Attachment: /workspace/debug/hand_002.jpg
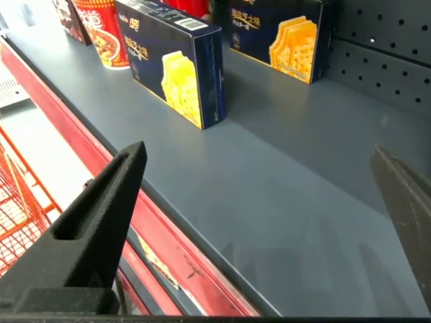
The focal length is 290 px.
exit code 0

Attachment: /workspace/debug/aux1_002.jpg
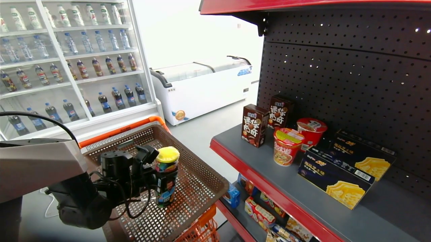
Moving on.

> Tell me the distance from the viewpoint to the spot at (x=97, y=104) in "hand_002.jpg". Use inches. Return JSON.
{"answer_in": 15.2}
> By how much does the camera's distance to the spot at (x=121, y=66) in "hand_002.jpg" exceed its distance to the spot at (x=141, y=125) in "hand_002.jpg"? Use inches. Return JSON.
{"answer_in": 4.0}
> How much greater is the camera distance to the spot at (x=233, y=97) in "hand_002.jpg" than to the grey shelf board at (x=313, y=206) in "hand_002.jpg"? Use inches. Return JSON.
{"answer_in": 5.0}
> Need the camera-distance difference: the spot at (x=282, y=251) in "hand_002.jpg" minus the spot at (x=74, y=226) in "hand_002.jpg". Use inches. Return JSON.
{"answer_in": 5.4}
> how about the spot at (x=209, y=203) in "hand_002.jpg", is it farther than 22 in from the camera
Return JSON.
{"answer": false}
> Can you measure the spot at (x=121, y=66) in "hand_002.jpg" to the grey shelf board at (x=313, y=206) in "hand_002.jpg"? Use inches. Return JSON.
{"answer_in": 13.8}
